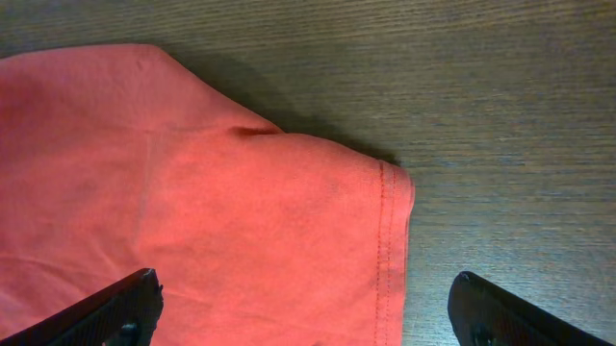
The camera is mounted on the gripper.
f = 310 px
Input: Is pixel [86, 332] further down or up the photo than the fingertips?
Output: down
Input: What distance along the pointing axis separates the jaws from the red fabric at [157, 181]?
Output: 100 millimeters
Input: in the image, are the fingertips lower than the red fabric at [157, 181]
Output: yes
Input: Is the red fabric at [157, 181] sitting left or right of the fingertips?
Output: left
